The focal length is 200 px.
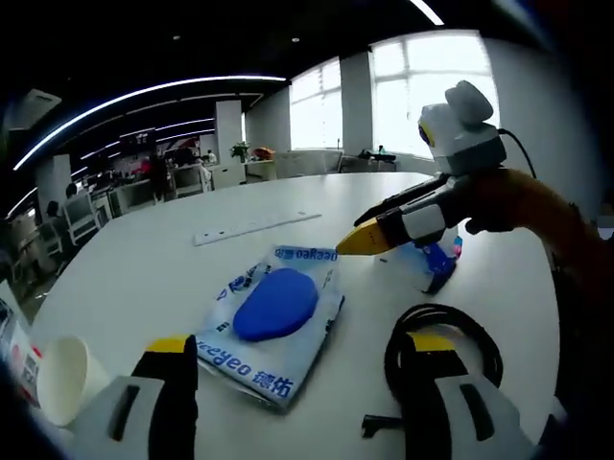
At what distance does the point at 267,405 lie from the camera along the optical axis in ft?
0.37

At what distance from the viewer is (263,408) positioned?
0.11m

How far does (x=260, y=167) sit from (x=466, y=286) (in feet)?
10.66

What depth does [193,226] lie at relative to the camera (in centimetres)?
45.8

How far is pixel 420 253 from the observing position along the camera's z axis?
0.732 ft

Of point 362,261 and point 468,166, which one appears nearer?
point 468,166

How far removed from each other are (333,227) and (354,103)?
294.6cm

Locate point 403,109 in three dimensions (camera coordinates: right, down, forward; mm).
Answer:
(1212, -1647, 1899)

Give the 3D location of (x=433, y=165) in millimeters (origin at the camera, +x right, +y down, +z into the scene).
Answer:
(1406, -851, 1796)

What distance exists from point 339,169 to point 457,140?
2.63 m

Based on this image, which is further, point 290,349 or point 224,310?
point 224,310

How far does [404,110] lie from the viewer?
6.216ft

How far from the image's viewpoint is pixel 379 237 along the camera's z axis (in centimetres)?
14.9

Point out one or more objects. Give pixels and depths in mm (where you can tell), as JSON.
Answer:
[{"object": "white power strip", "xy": [253, 227], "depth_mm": 431}, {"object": "small blue wrapper", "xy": [436, 263], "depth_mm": 216}, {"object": "white table", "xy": [143, 268], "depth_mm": 279}, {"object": "paper cup", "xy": [63, 379]}, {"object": "black cable coil", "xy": [443, 337]}]

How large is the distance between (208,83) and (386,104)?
145.38 inches

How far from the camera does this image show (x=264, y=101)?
4.62 metres

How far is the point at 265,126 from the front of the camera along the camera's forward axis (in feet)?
15.93

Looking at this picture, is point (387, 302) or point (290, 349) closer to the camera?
point (290, 349)
